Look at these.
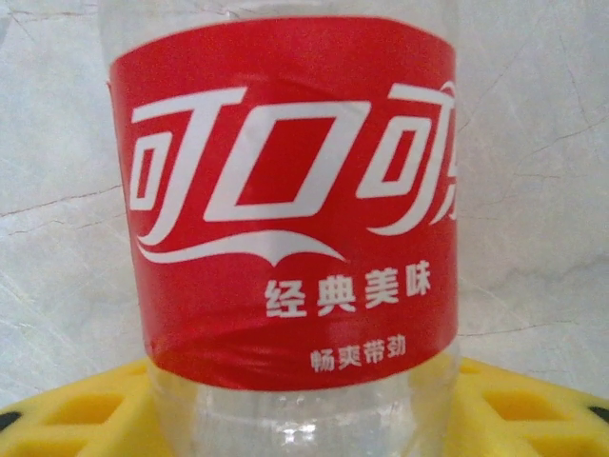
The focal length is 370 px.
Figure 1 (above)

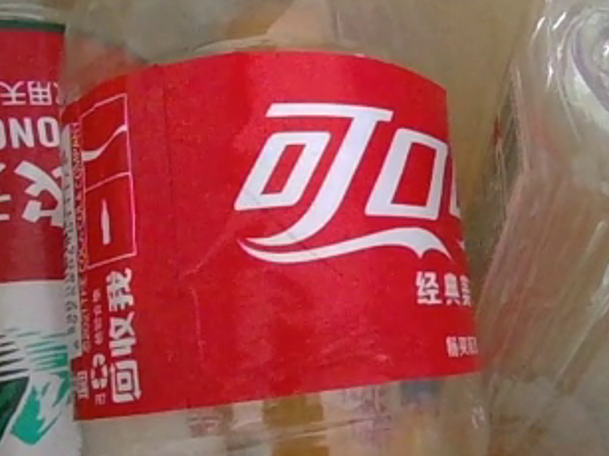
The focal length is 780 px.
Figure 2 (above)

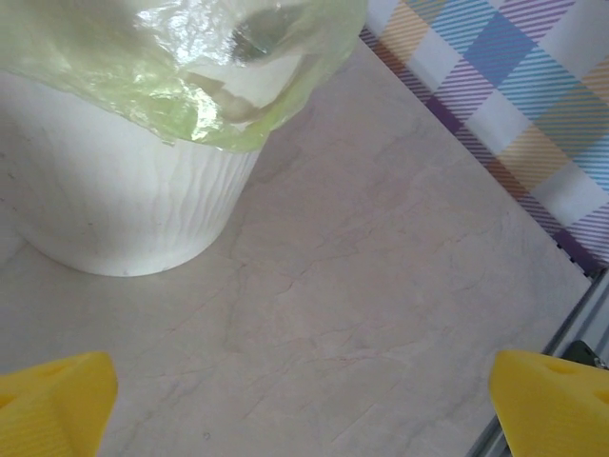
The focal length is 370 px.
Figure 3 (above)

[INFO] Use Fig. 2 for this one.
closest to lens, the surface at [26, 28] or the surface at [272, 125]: The surface at [272, 125].
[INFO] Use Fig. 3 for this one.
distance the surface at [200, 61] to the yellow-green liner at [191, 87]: 1.4 centimetres.
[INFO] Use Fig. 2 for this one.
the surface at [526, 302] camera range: 12.9 centimetres.
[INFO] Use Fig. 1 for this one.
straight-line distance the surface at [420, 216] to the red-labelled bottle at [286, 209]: 2.2 centimetres.
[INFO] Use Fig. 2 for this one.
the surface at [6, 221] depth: 14.2 centimetres.
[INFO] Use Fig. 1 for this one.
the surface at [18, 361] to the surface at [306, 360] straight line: 10.6 centimetres.
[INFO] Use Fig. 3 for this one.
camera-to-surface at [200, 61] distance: 13.7 centimetres.
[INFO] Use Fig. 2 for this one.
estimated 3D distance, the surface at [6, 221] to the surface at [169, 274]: 5.3 centimetres.
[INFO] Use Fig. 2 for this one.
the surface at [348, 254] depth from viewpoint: 10.1 centimetres.
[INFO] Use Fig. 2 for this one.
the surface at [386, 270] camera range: 10.2 centimetres.
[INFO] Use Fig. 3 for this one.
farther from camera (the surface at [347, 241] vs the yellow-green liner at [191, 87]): The surface at [347, 241].
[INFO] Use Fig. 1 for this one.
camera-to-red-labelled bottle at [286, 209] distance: 5.4 centimetres.
